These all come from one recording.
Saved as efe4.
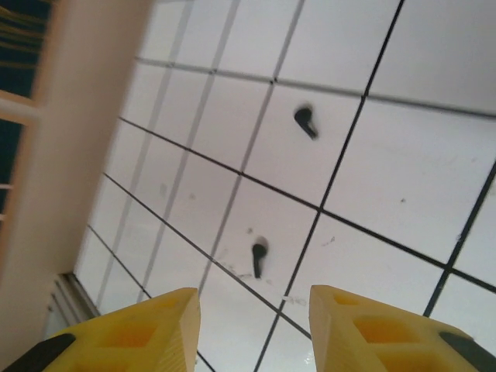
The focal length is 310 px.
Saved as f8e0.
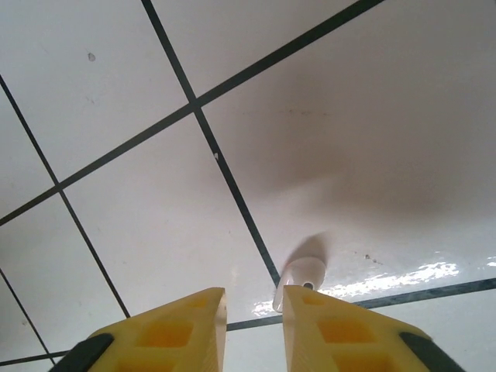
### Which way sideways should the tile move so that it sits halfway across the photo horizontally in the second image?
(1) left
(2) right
(2) right

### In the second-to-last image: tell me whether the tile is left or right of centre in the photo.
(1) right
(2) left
(1) right

